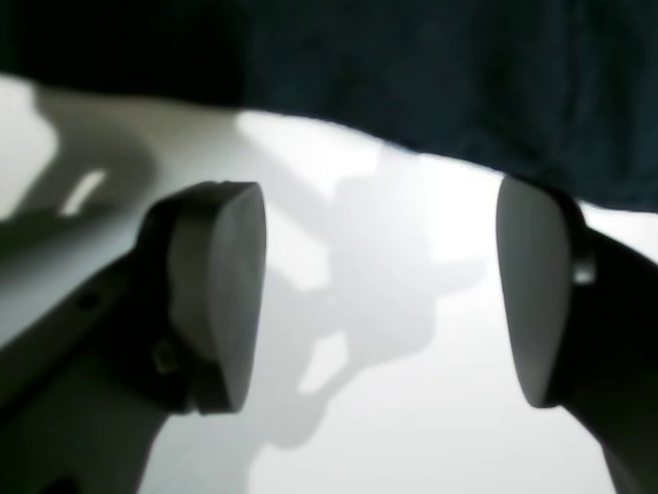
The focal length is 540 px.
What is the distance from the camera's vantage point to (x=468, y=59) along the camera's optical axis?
0.503 feet

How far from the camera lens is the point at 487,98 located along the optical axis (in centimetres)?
16.1

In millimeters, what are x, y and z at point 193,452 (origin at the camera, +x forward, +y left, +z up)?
(163, 38, -59)

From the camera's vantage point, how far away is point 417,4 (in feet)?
0.465

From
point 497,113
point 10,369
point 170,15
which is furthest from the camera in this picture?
point 497,113

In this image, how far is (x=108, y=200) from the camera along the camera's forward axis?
130mm

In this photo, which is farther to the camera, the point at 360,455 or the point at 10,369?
the point at 360,455

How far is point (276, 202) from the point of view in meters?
0.146

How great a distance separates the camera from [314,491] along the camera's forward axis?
7.41 inches

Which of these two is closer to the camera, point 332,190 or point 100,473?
point 100,473

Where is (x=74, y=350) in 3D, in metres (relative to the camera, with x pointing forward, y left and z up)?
(0.070, 0.031, -0.012)

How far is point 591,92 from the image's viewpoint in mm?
179

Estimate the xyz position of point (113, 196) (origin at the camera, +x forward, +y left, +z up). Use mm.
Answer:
(130, 50, 12)

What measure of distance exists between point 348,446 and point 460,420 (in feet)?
0.161

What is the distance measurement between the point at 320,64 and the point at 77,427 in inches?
4.00

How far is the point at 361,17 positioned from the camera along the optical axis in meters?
0.138

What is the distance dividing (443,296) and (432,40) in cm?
8.3

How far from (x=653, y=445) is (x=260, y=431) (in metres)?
0.125

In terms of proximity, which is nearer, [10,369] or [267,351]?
[10,369]

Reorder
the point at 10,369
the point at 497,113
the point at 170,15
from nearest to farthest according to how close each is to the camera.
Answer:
the point at 10,369 < the point at 170,15 < the point at 497,113

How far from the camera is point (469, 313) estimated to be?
188mm

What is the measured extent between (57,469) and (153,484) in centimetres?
10.4

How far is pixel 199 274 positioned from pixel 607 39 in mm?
168
